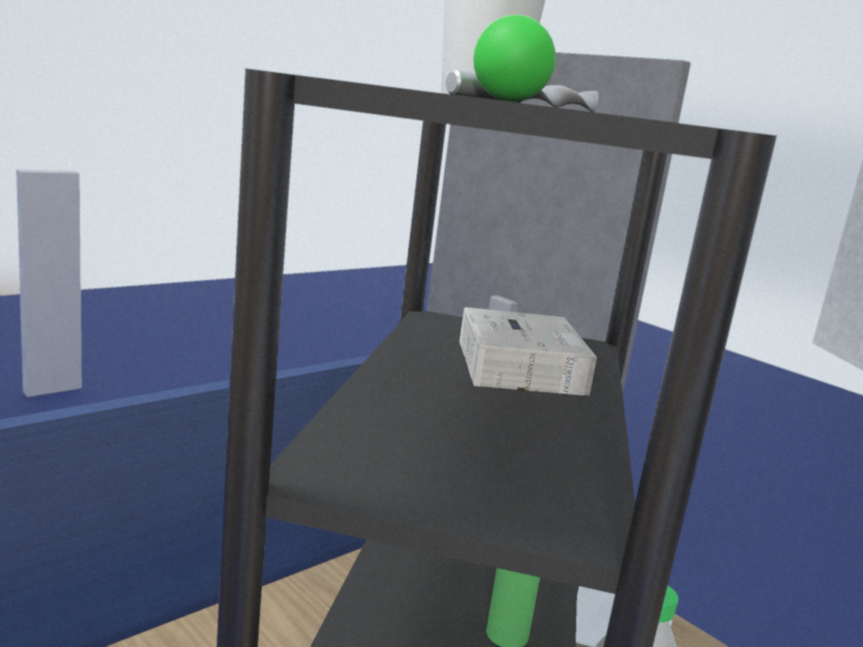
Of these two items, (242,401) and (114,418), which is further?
(114,418)

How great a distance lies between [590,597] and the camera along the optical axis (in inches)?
32.68

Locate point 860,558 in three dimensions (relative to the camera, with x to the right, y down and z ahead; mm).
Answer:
(1524, 836, 2738)

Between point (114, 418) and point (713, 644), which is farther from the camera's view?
point (713, 644)

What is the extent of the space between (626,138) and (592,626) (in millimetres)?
668

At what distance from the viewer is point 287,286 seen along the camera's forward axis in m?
5.336

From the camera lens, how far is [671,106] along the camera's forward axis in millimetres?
2174

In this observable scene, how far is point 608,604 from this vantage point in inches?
32.32

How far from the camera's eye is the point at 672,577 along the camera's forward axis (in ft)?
8.146

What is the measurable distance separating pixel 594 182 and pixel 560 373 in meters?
2.021

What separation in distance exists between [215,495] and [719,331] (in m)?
0.713

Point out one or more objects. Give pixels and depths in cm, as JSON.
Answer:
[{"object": "cylinder", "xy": [511, 608], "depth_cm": 48.6}, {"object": "box", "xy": [526, 352], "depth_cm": 46.3}]

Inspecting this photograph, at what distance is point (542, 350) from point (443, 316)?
154mm

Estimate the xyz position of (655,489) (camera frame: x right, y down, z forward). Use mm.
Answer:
(80, 59, 276)

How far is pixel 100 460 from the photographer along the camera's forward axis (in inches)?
29.59

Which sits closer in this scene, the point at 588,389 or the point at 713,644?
the point at 588,389

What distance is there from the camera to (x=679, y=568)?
8.332 ft

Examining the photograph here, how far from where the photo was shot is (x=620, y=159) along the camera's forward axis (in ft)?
7.584
